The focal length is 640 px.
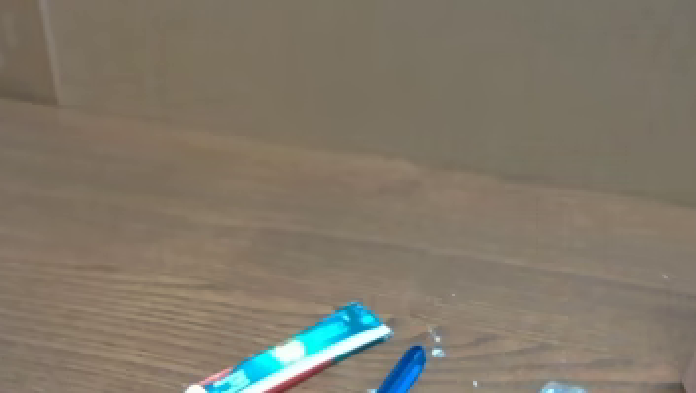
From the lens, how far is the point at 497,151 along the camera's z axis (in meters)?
0.599

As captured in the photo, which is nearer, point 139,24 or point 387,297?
point 387,297

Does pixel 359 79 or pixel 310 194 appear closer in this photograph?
pixel 310 194

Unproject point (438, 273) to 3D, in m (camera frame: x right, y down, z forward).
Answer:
(0.065, 0.055, 0.450)

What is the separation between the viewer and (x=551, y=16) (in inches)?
21.10

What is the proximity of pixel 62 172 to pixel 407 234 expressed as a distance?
29.3 cm

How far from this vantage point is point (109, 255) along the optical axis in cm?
43.9

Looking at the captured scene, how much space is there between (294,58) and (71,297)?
0.303 metres

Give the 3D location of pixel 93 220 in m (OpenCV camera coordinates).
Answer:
(-0.187, 0.018, 0.482)

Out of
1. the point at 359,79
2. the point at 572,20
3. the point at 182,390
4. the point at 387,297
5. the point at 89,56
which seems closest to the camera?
the point at 182,390

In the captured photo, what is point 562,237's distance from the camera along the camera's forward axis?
508 millimetres

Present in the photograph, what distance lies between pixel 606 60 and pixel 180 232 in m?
0.376

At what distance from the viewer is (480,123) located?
1.939ft

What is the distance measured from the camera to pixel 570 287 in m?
0.446

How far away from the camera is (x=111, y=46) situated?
637 millimetres

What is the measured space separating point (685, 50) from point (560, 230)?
0.594ft

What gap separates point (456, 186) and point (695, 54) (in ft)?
0.742

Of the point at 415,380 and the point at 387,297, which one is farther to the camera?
the point at 387,297

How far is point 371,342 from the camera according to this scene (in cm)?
37.2

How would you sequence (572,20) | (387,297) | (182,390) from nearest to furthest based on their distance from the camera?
(182,390)
(387,297)
(572,20)

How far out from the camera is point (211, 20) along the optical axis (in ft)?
1.978

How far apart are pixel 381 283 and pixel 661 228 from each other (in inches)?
10.62

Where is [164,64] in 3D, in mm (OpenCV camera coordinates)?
(-174, -125, 633)
